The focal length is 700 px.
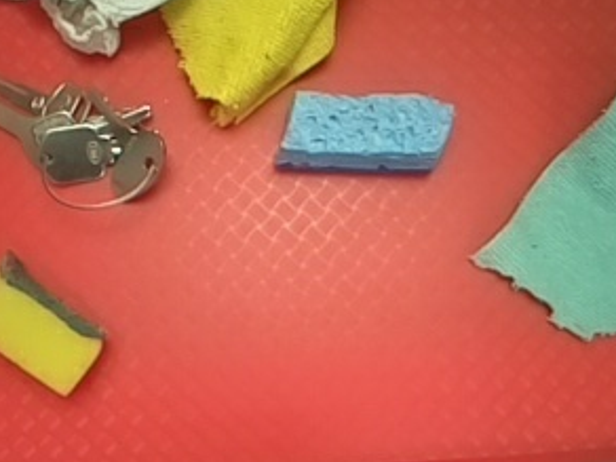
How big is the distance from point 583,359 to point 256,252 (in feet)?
0.482

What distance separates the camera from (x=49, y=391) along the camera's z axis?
28.5 centimetres

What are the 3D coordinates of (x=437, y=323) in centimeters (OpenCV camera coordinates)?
(5.5, 3.9, 29.4)

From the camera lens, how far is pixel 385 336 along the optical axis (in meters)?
0.292

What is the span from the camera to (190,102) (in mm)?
311

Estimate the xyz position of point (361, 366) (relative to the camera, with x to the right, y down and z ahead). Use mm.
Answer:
(23, 56, 289)

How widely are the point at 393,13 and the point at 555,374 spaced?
17.3cm

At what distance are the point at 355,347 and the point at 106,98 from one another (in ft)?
0.500

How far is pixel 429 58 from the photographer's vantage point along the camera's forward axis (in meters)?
0.317

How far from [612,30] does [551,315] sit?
0.134 metres

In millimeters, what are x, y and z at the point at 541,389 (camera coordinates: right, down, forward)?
(99, 66, 289)

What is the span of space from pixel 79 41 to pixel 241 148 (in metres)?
0.082

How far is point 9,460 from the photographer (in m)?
0.278

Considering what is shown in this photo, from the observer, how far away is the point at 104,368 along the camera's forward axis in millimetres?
287

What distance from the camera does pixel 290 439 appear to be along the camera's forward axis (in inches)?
11.11

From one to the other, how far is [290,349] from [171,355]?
0.050 metres

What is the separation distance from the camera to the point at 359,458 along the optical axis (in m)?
0.281

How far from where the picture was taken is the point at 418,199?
0.999 ft
